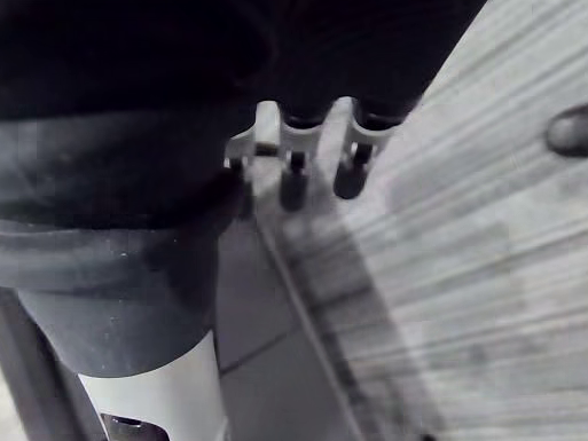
(1) Can you tell how far the point at (169, 373) is from the camera (cm)?
Solution: 6.9
(2) Find the depth of the point at (570, 416). Report lengths in cm.
Solution: 53.7
(3) Measure how much further back the point at (421, 270) is relative to the point at (498, 118). Report lengths in cm.
Solution: 9.8
